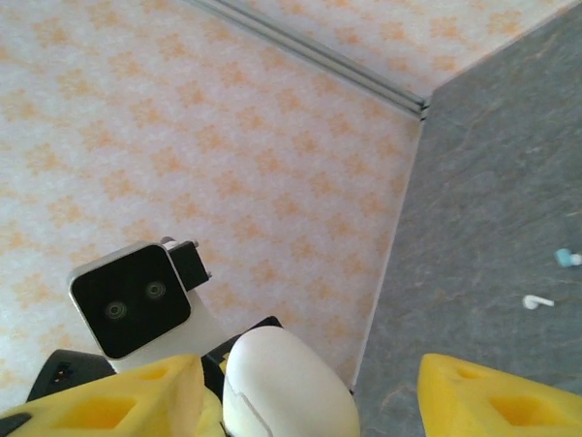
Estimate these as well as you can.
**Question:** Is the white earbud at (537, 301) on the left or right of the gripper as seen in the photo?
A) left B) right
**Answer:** B) right

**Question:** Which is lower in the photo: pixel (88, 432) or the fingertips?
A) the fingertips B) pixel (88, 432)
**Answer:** B) pixel (88, 432)

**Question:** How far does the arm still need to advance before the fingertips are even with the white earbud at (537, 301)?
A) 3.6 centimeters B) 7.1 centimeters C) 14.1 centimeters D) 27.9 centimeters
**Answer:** D) 27.9 centimeters

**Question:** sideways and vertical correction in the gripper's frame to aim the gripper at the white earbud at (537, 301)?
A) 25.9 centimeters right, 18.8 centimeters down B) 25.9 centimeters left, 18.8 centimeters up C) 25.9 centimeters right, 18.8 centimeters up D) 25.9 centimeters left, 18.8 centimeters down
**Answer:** A) 25.9 centimeters right, 18.8 centimeters down

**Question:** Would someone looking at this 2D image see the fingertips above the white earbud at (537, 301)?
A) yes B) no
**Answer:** B) no

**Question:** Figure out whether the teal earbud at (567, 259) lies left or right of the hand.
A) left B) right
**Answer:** B) right

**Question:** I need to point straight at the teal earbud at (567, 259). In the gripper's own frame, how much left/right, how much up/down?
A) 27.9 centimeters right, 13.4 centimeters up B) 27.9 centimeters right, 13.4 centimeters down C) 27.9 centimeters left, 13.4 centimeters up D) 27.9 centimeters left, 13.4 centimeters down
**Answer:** B) 27.9 centimeters right, 13.4 centimeters down

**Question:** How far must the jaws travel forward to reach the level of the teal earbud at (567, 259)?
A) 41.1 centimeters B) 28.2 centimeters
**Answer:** B) 28.2 centimeters

